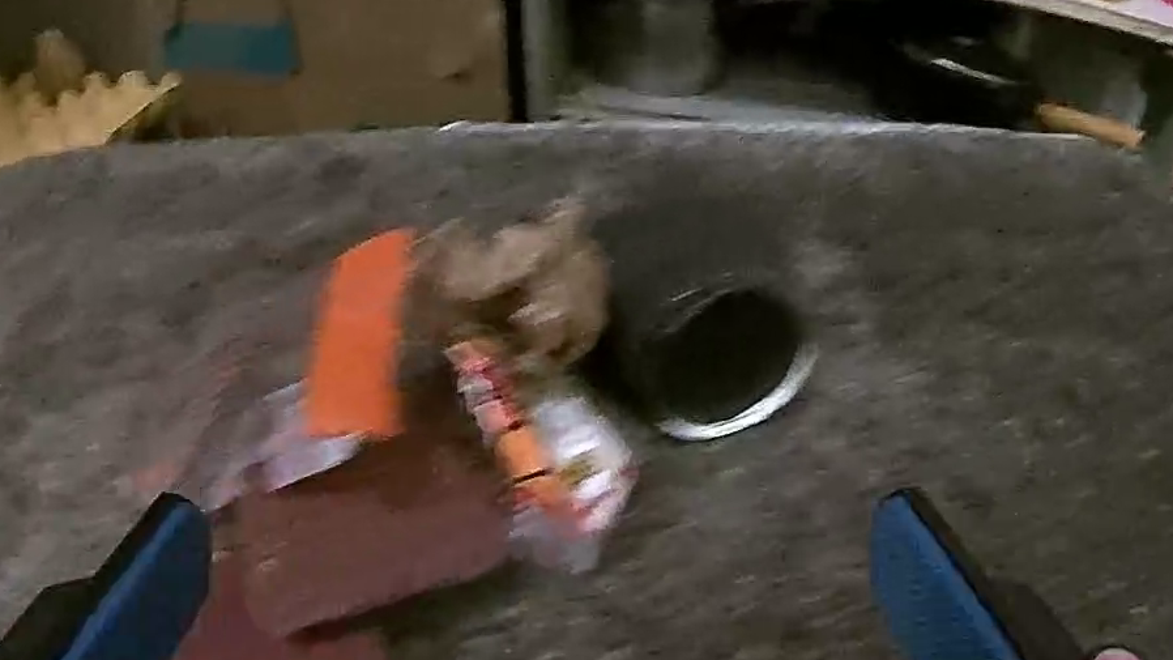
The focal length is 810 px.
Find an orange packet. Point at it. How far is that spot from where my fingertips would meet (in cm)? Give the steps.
Where the fingertips would meet: pixel (533, 487), depth ≈ 13.1 cm
Orange packet: pixel (359, 346), depth ≈ 19.3 cm
Forward = object depth - fingertip depth = 19.3 - 13.1 = 6.2 cm
Right of the fingertips ≈ -4.2 cm
Down from the fingertips ≈ -1.8 cm
Straight-line distance = sqrt(forward^2 + right^2 + down^2) = sqrt(6.2^2 + (-4.2)^2 + (-1.8)^2) = 7.7 cm
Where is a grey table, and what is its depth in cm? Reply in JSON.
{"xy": [1144, 456], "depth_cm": 22.6}
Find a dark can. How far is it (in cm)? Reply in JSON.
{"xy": [712, 360], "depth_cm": 24.1}
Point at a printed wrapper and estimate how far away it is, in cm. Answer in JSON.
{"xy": [562, 477], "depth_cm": 20.4}
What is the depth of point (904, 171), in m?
0.395
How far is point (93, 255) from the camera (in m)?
0.329
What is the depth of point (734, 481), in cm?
23.6
